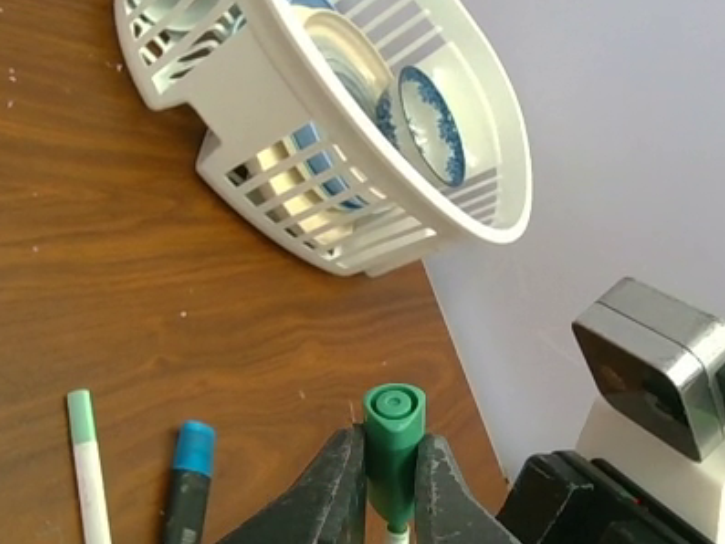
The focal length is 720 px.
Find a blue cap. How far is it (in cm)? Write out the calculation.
Position in the image: (196, 439)
Edge pixels: (191, 471), (200, 424)
Size in pixels = √((200 − 191)² + (471 − 424)²) = 48 px
Physical size ≈ 3.0 cm
Distance from the camera = focal length × physical size / size in pixels = 720 × 3.0 / 48 = 45.0 cm
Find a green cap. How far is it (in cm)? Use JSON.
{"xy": [395, 406], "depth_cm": 13.8}
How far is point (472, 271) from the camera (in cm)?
87.0
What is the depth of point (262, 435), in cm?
51.6
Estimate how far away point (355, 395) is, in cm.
62.6
